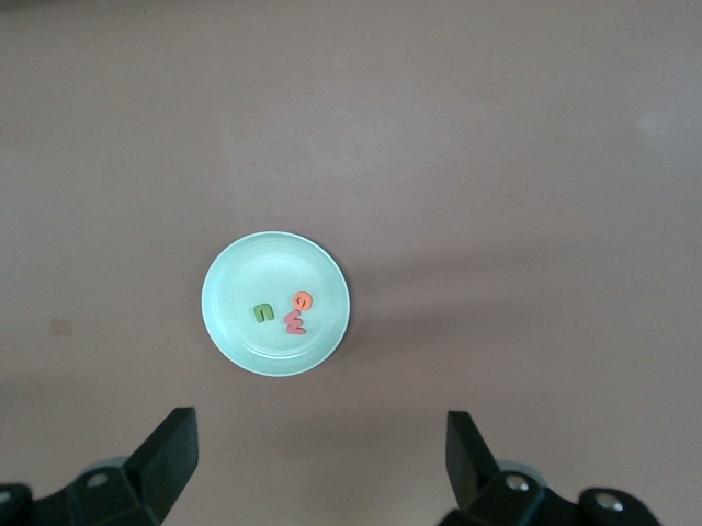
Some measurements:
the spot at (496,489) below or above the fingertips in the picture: below
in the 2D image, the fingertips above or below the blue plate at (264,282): below
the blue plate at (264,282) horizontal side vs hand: left
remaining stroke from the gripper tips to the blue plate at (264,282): 42.3 centimeters
